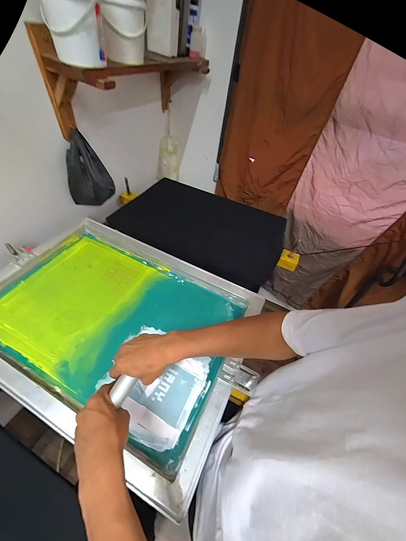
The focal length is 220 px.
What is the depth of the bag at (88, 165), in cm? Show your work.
Opposite edges: (70, 132), (112, 196)
Real span ≈ 27.1 cm
Apparent span = √((112 - 70)² + (196 - 132)²) = 77 px
Distance from the camera = focal length × real span / apparent span = 220 × 27.1 / 77 = 77.4 cm
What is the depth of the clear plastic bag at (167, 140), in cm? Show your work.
Opposite edges: (170, 103), (163, 178)
Real span ≈ 40.2 cm
Apparent span = √((170 - 163)² + (178 - 103)²) = 75 px
Distance from the camera = focal length × real span / apparent span = 220 × 40.2 / 75 = 117.9 cm
